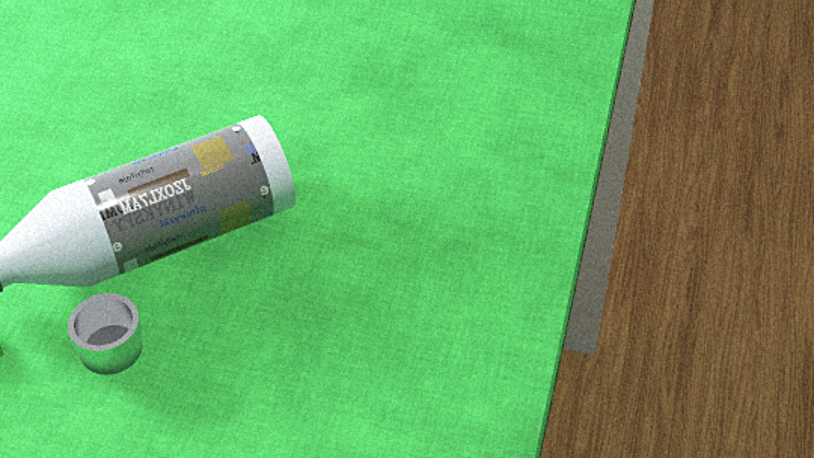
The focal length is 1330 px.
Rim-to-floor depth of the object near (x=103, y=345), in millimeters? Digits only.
25

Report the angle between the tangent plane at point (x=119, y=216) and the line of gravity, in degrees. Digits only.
53

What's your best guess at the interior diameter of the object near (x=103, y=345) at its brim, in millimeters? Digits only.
34

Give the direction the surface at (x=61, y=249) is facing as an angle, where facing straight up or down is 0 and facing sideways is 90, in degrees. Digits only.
54

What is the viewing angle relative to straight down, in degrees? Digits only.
40

